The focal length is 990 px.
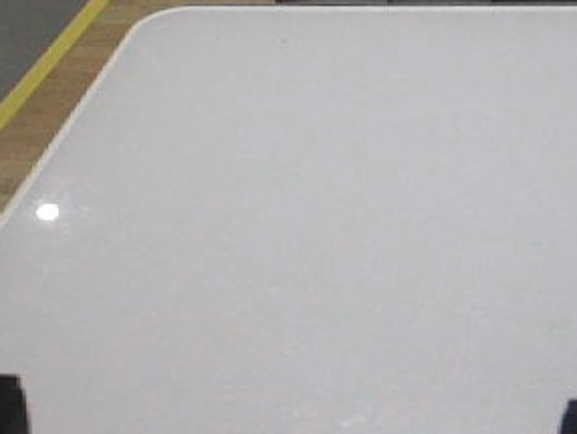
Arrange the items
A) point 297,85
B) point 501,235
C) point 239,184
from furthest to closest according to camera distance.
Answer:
1. point 297,85
2. point 239,184
3. point 501,235

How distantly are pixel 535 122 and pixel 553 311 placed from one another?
0.619 feet

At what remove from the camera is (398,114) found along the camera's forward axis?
2.298ft

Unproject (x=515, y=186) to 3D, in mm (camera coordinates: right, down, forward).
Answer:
(142, -19, 618)

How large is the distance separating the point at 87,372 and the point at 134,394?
0.03m

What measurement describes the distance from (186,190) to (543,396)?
27.7cm

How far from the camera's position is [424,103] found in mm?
709

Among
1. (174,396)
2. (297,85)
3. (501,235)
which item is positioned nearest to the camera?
(174,396)

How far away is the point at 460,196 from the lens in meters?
0.62

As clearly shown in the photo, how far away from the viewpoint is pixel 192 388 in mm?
508

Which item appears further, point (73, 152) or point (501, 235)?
point (73, 152)

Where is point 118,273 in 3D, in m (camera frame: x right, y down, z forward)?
(-0.101, 0.034, 0.588)

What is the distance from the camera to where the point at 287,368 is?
513 mm

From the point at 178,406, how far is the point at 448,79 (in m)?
0.35

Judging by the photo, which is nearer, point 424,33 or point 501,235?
point 501,235

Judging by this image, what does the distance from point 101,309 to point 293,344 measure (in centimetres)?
11.7

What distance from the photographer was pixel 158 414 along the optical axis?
0.50 meters

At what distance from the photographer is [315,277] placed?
0.57 m

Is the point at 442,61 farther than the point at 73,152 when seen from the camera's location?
Yes

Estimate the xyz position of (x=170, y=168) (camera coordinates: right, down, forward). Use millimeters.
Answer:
(-80, -33, 672)

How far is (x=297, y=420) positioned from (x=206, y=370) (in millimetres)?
61

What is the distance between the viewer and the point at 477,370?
49.8 centimetres

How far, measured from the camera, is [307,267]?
576 millimetres
